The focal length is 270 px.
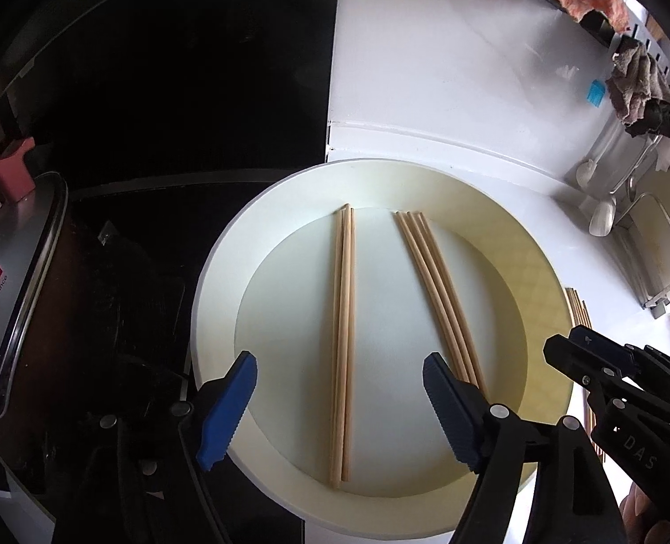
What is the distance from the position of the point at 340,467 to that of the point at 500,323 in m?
0.187

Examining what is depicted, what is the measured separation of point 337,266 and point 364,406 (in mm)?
117

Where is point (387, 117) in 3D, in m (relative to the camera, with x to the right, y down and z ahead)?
(0.072, -0.219, 0.336)

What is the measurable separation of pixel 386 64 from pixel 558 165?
35.9cm

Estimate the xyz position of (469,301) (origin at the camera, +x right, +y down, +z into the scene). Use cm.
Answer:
(12.4, 2.6, 22.9)

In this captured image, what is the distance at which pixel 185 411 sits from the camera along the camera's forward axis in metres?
0.067

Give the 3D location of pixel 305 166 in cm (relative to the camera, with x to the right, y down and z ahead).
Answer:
(-3.7, -13.0, 31.9)

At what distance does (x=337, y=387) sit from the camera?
18.0 centimetres

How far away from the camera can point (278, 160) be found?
1.019ft

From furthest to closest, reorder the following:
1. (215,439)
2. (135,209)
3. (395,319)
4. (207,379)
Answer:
(135,209) > (395,319) > (207,379) > (215,439)

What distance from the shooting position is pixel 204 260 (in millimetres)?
256

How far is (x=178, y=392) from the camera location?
0.598ft

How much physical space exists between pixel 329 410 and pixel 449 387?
114 millimetres

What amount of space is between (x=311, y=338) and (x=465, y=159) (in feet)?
1.185

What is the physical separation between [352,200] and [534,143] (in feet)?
1.150

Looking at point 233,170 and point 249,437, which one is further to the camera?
point 233,170

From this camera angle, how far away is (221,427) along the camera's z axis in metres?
0.072

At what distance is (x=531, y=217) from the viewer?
1.137 feet

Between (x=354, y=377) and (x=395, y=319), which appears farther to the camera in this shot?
(x=395, y=319)

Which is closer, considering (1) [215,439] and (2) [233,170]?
(1) [215,439]

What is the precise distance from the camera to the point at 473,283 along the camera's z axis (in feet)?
0.786

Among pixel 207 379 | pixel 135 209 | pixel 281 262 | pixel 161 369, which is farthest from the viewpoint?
pixel 135 209

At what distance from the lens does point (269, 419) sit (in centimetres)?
16.7
